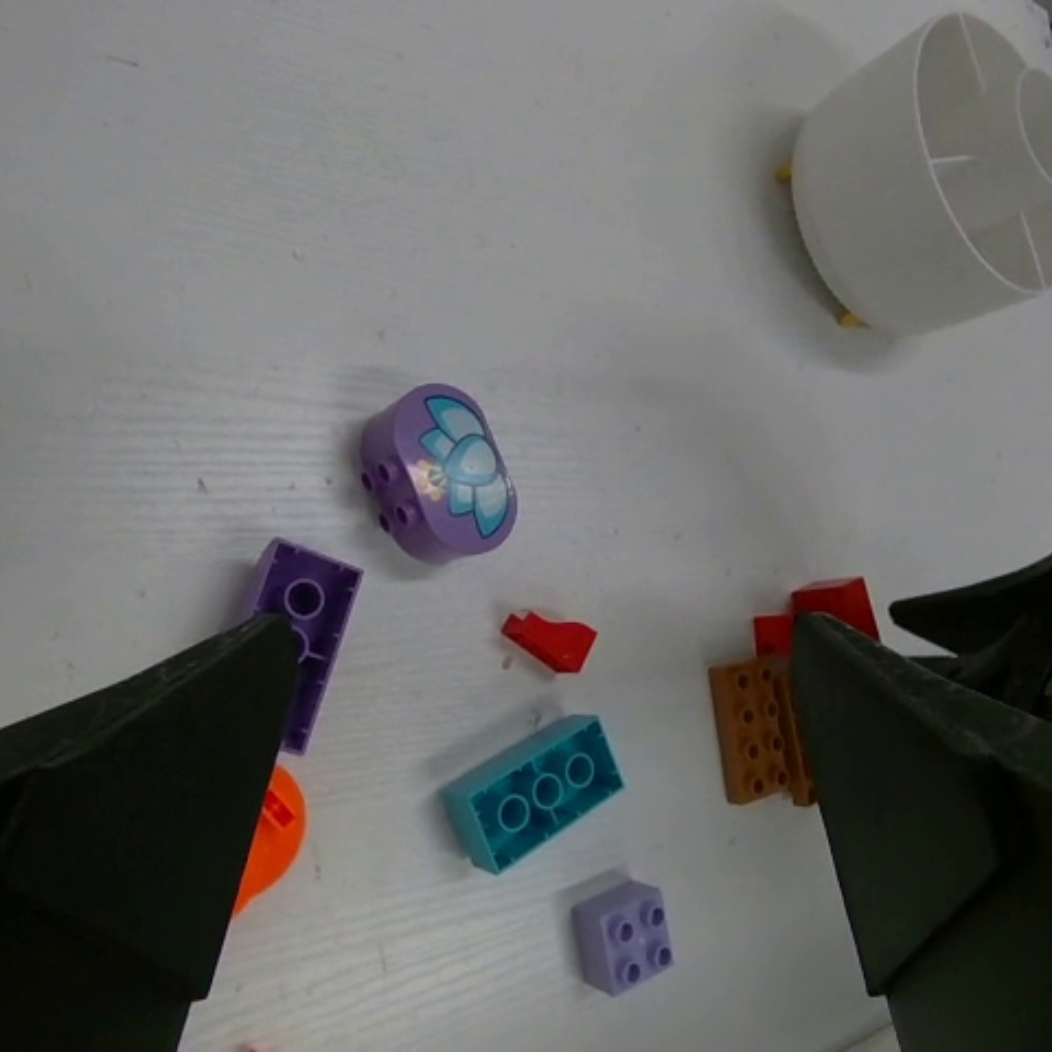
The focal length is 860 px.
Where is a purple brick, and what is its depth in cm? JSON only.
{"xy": [619, 925], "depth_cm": 32.7}
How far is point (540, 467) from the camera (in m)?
0.362
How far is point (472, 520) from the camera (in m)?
0.306
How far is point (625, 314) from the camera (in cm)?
39.9
